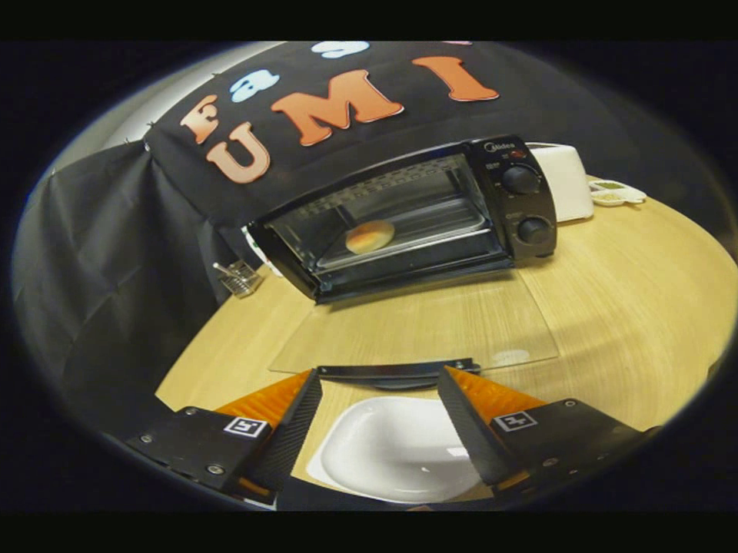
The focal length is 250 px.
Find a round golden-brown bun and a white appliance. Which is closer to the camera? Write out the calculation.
Round golden-brown bun: at (370, 236), depth ≈ 33.6 cm
White appliance: at (563, 180), depth ≈ 25.8 cm
Comparison: 25.8 < 33.6
Closer: white appliance
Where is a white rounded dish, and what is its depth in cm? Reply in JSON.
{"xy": [393, 449], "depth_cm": 16.7}
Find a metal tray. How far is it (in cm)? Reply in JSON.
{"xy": [416, 230], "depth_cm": 32.2}
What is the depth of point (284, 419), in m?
0.09
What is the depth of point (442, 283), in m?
0.32
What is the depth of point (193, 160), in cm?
84.7
